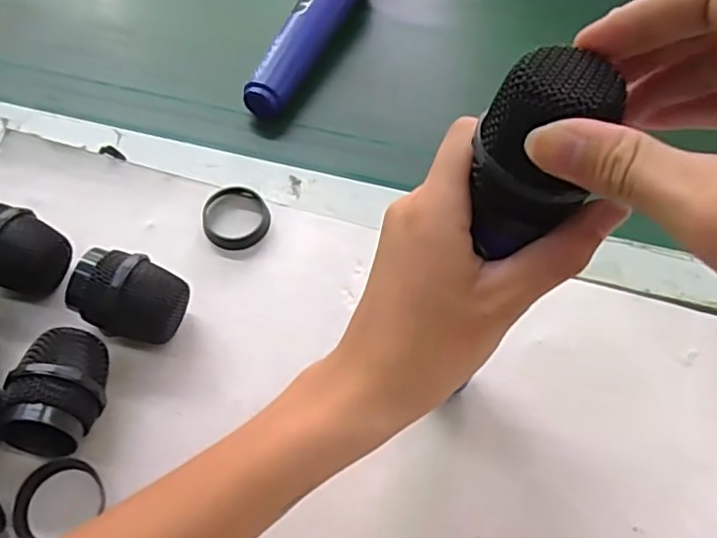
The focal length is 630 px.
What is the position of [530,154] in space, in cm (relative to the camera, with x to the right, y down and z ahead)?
(5.5, -3.7, 20.2)

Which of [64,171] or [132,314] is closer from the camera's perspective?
[132,314]

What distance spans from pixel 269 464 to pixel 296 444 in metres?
0.013

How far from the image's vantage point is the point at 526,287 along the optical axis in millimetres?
244

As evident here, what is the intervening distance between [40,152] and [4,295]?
4.45 inches

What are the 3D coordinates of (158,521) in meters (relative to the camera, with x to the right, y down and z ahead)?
(-0.076, 0.096, 0.240)

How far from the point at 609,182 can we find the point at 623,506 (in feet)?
0.716

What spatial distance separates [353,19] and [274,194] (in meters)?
0.202

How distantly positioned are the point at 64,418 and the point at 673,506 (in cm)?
31.9

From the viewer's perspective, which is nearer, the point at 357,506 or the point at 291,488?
the point at 291,488

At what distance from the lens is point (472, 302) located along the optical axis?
0.243 meters

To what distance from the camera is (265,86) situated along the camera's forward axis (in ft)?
1.535

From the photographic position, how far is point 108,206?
424mm

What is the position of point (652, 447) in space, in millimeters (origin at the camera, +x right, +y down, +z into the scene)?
(162, 99, 350)

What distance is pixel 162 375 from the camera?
1.193 ft

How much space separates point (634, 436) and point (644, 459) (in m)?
0.013

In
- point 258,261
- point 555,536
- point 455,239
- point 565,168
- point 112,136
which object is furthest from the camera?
point 112,136

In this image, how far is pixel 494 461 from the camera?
1.126 ft

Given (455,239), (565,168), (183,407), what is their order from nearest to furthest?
(565,168), (455,239), (183,407)

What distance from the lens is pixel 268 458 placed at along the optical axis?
0.242 meters

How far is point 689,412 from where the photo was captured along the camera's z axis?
0.359 meters

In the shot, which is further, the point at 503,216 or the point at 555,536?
the point at 555,536

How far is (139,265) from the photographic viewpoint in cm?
35.5
